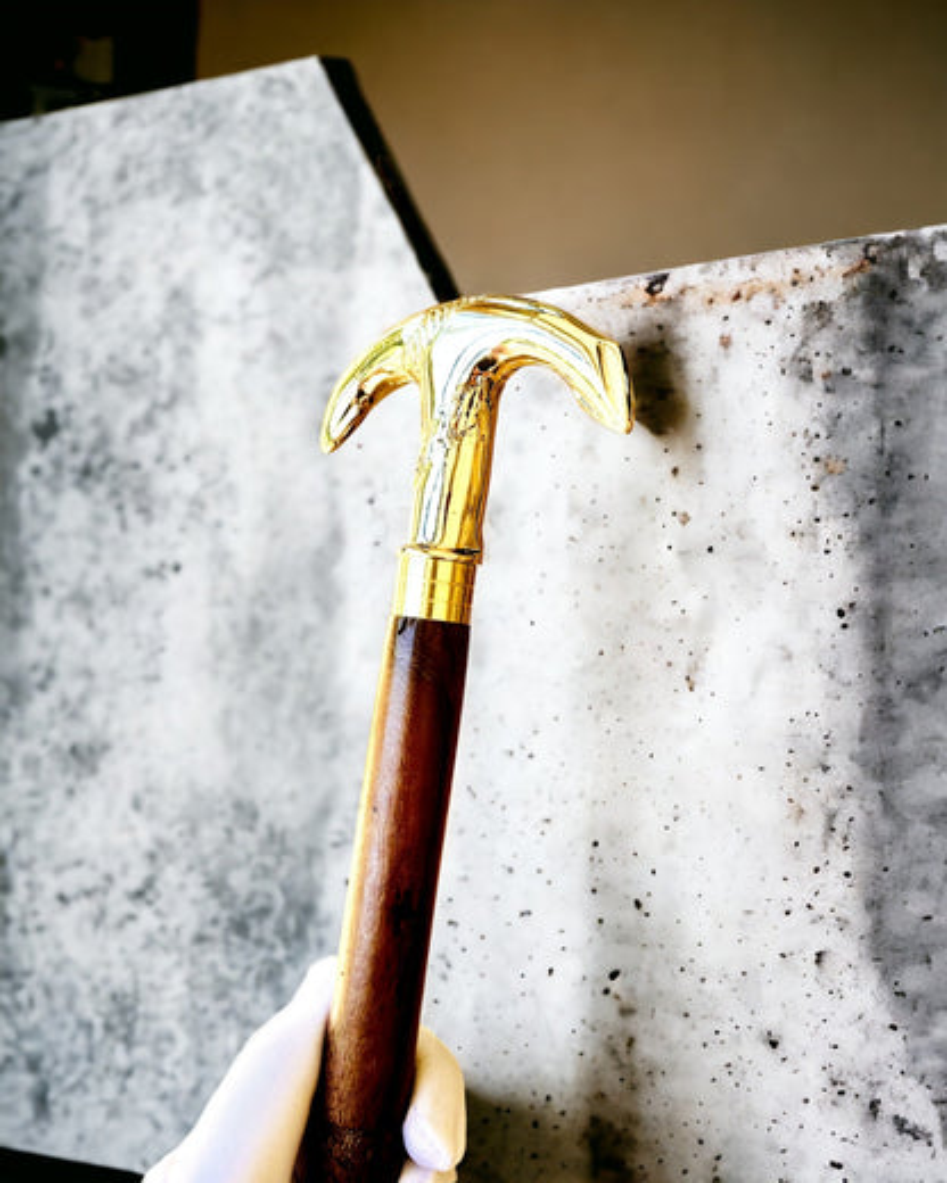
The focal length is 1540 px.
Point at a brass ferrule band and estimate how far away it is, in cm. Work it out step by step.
Location: (433, 585)
Endpoints: (399, 576), (472, 597)
Size in pixels = sqrt((472 - 399)**2 + (597 - 576)**2) = 76 px
True size ~ 2.4 cm
Distance = focal length * true size / size in pixels = 1540 * 2.4 / 76 = 48.6 cm
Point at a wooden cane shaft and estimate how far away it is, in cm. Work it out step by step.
Location: (388, 908)
Endpoints: (347, 1181), (433, 622)
Size in pixels = sqrt((433 - 347)**2 + (1181 - 622)**2) = 566 px
True size ~ 17.5 cm
Distance = focal length * true size / size in pixels = 1540 * 17.5 / 566 = 47.6 cm
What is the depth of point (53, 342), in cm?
64.7
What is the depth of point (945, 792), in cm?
49.1
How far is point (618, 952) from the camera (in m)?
0.528
